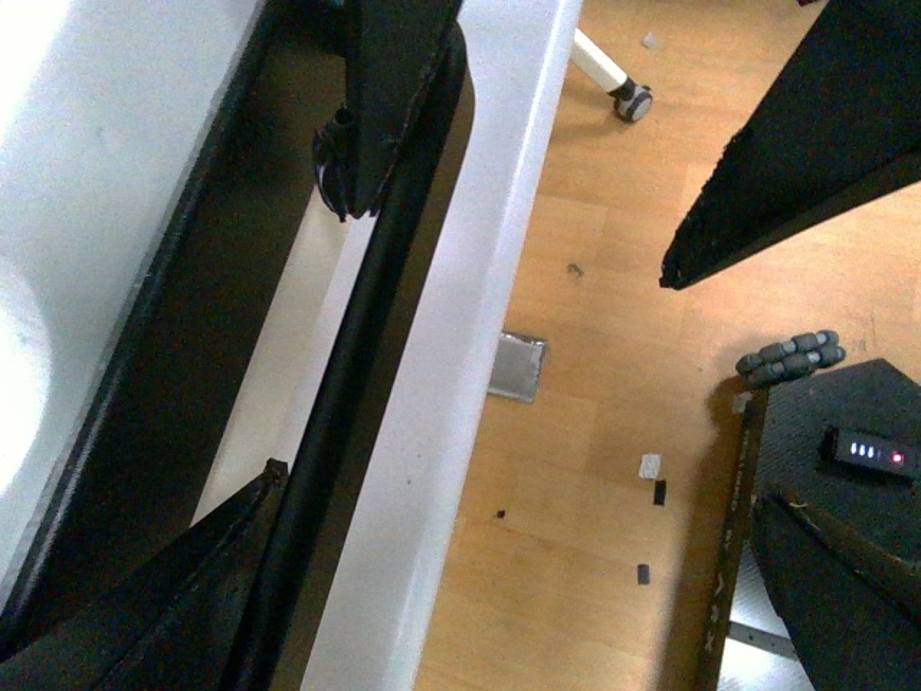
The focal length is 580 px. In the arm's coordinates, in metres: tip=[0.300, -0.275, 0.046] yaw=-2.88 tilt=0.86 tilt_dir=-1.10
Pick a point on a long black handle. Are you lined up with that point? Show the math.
Long black handle: pixel (336, 396)
Where the gripper would land if it went straight down: (578, 531)
Offset right in the picture ≈ -0.025 m
Offset up in the picture ≈ 0.010 m
Picture right, in the arm's axes = (cos(yaw), sin(yaw)) = (cos(-2.88), sin(-2.88)) = (-0.966, -0.259)
Picture up, in the arm's axes = (-sin(yaw), cos(yaw)) = (0.259, -0.966)
Move = offset right × picture right + offset up × picture up = -0.025 × (-0.966, -0.259) + 0.010 × (0.259, -0.966) = (0.027, -0.003) m
Target = tip + move = (0.300, -0.275) + (0.027, -0.003) = (0.327, -0.278) m
Distance to move = √(0.027² + (-0.003)²) = 0.027 m
Lined up (within 0.02 m)? 0.027 ≥ 0.02, so no
